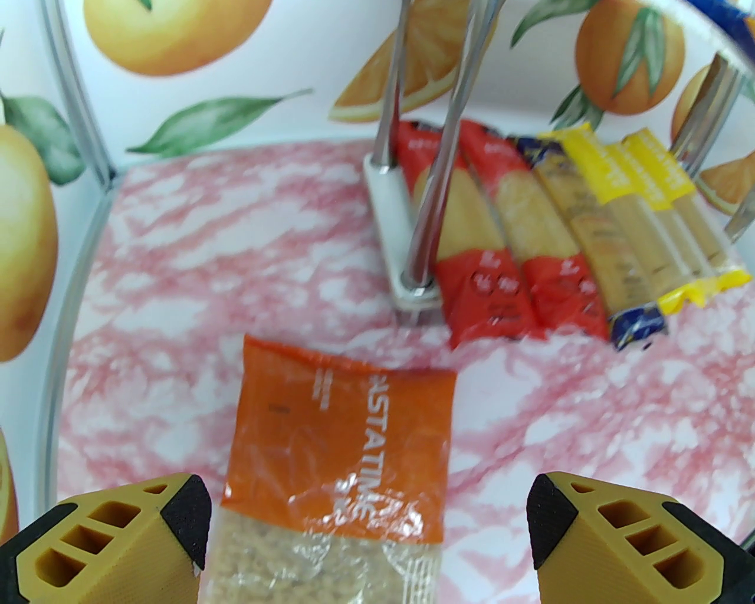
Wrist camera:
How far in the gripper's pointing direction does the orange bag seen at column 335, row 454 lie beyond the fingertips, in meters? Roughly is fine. 0.13 m
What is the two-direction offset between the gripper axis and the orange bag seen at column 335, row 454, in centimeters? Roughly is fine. left 1 cm and down 14 cm
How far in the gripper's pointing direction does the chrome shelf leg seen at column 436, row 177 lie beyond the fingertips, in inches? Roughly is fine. 7 in
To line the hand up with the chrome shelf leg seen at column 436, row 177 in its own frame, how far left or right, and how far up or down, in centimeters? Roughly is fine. right 5 cm and up 5 cm
